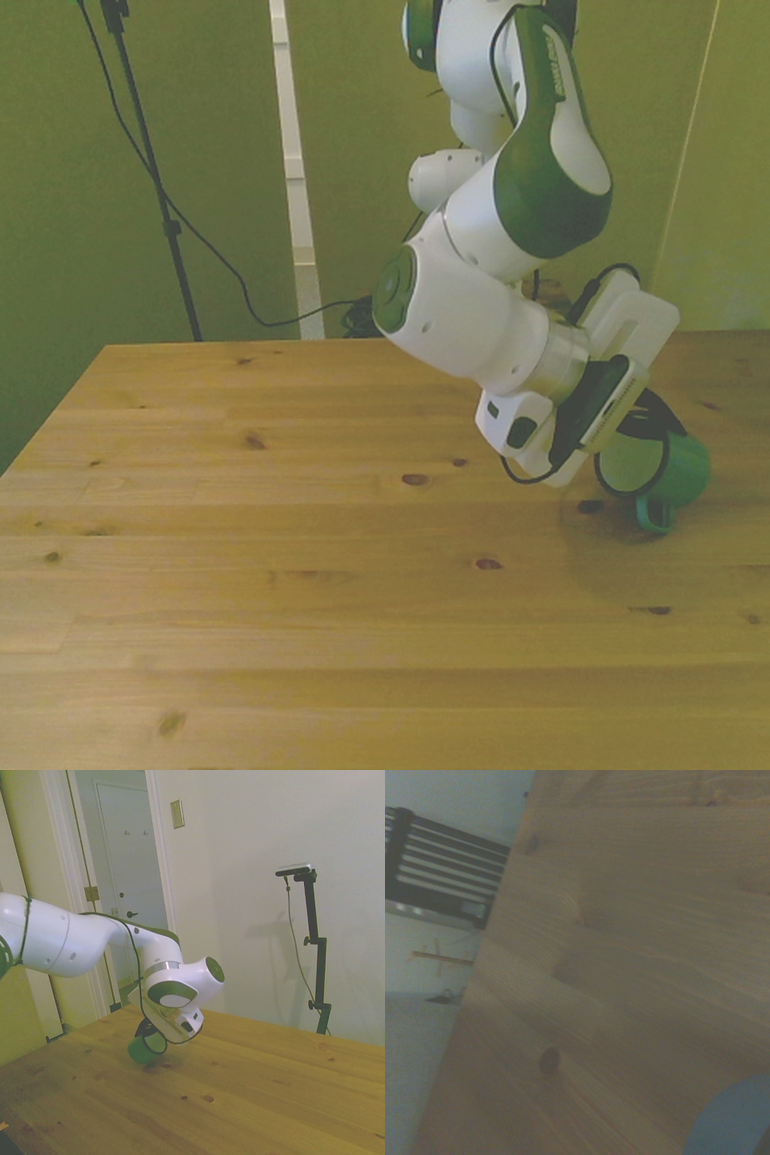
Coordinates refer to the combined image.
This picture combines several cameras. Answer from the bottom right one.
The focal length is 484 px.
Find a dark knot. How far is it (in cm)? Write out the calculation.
Pixel: (550, 1059)
Opposite edges: (550, 1047), (550, 1076)
Span in the image = 1076 - 1047 = 29 px
Physical span: about 2.2 cm
Depth = focal length * physical span / span in the image = 484 * 2.2 / 29 = 36.7 cm
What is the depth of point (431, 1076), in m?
0.607
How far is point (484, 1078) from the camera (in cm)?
46.2
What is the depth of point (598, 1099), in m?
0.323
